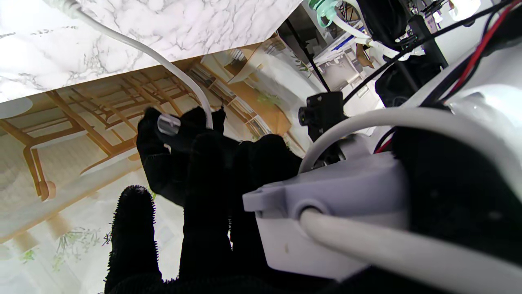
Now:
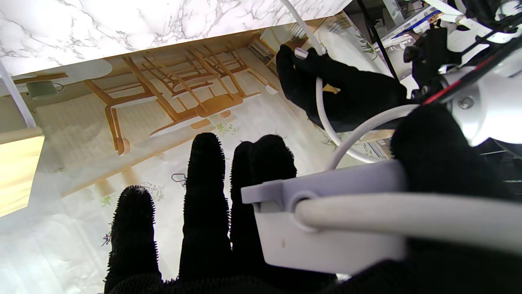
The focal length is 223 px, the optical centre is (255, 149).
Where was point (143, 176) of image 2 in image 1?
[74, 220]
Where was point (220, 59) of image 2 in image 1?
[158, 85]
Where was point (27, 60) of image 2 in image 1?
out of view
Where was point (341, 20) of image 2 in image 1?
[276, 42]
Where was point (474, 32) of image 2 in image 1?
[381, 52]
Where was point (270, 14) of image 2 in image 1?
[198, 44]
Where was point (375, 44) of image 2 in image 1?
[308, 63]
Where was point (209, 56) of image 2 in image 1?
[147, 84]
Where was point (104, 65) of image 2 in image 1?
[23, 102]
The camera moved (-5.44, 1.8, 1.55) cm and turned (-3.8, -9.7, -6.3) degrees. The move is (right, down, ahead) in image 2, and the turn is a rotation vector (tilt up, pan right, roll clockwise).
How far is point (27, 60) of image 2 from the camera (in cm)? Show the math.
In image 1: out of view, so can't triangulate
Depth by eye ≈ 31.2 cm
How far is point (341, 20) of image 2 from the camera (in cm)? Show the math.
In image 1: (276, 42)
Lens distortion: small
With the camera's turn undone = (276, 42) rotated by (3.8, 9.7, 6.3) degrees = (330, 24)
Shift in x = 330 - 341 = -11 px
Pixels from centre = 330 - 255 = 75 px
Depth = (focal length · move right - pixels from centre · move ahead) / shift = (223 · (-5.44) - 75 · 1.55) / (-11) = (-1213.12 - 116.25) / (-11) = -1329.37 / (-11) = 120.9 cm
